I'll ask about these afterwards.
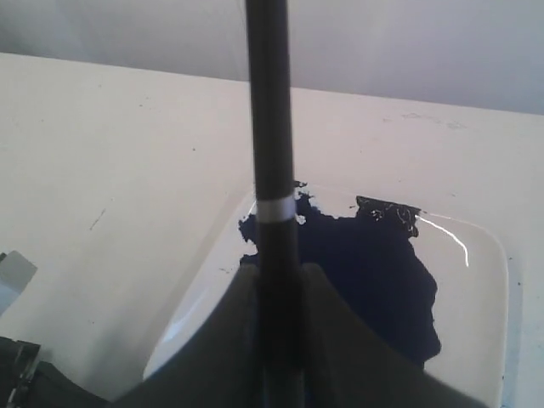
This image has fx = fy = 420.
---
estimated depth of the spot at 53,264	17 in
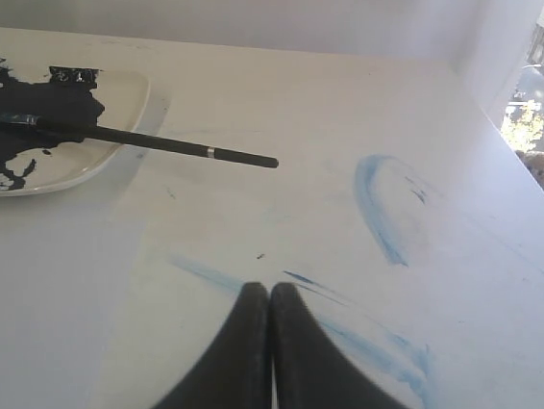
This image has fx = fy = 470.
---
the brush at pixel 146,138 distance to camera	16 in
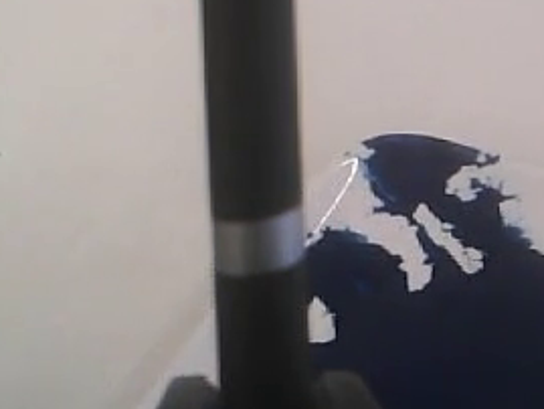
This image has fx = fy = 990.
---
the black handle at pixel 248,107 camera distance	4 in
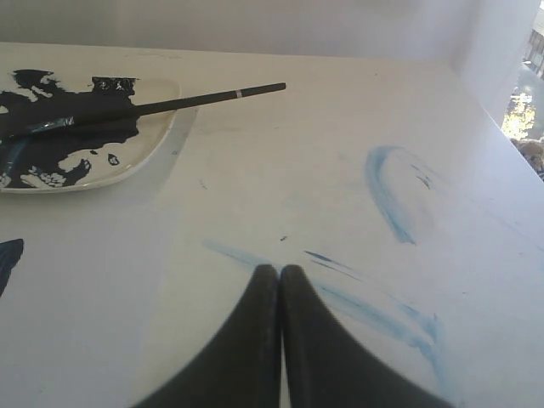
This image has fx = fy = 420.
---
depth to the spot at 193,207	15 in
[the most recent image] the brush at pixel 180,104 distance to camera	19 in
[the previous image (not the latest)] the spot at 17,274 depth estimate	15 in
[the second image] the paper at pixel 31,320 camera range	11 in
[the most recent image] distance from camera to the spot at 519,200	16 in
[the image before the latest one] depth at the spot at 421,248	13 in
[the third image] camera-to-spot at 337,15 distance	17 in
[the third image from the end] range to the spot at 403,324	12 in
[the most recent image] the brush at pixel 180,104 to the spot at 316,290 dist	11 in
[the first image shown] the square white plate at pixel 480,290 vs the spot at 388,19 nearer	The square white plate at pixel 480,290
